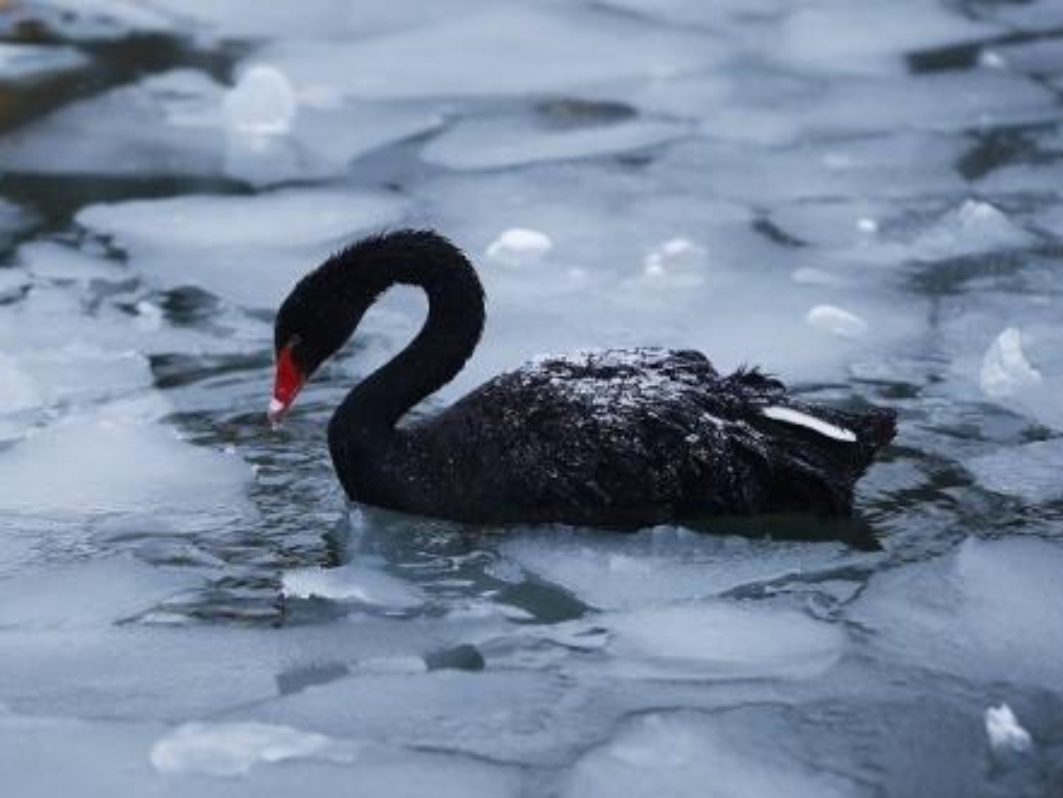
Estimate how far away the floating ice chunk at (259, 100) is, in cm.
691.0
